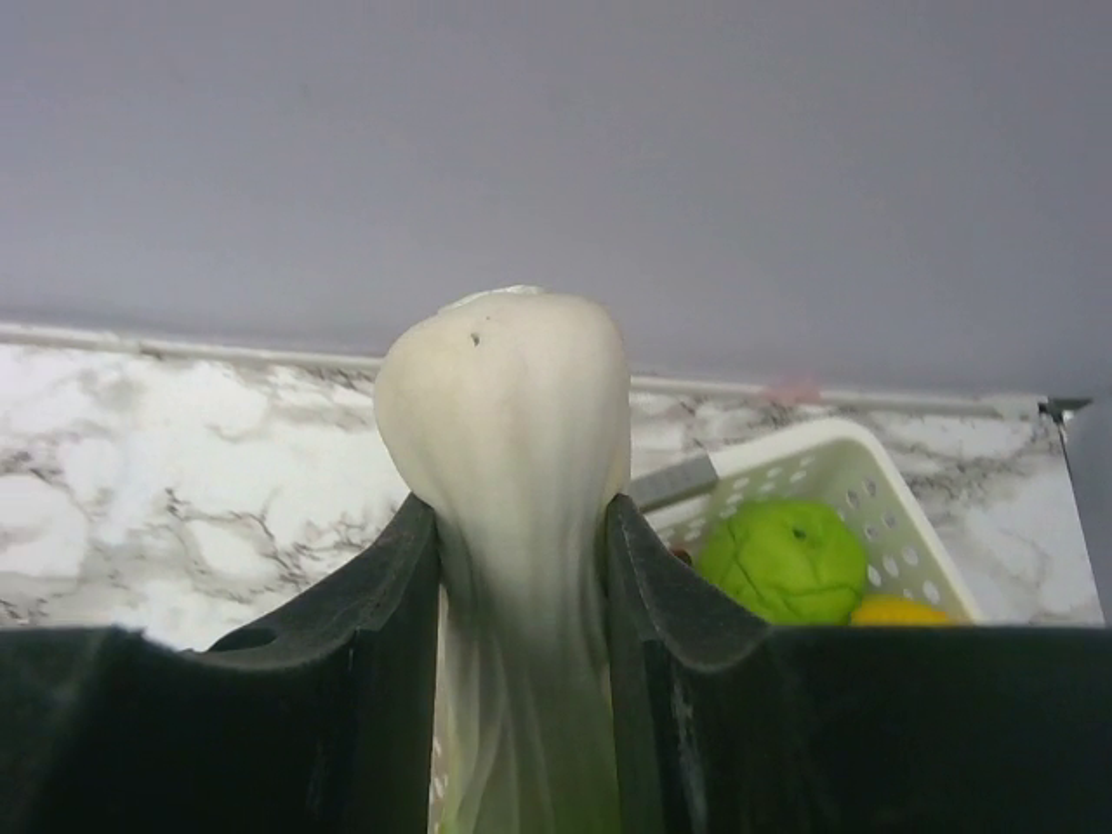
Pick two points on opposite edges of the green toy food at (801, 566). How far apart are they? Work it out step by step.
Real size ~ 5.6 cm
Endpoints: (729, 520), (859, 603)
Apparent size = sqrt((859 - 729)**2 + (603 - 520)**2) = 154 px
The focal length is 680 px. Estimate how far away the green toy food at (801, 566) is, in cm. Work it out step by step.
Distance = focal length * real size / apparent size = 680 * 5.6 / 154 = 24.7 cm
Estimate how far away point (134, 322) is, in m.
0.39
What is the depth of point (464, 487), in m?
0.13
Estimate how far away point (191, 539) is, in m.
0.34
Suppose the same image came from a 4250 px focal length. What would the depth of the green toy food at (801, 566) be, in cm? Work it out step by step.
Distance = focal length * real size / apparent size = 4250 * 5.6 / 154 = 154.5 cm
